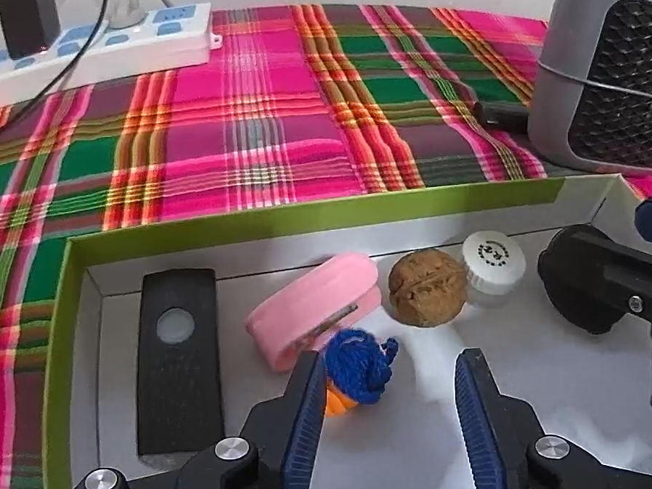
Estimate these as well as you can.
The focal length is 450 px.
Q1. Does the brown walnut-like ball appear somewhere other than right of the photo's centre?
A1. No.

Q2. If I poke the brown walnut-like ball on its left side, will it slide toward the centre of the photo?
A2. No.

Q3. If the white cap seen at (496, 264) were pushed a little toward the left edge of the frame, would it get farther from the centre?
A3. No.

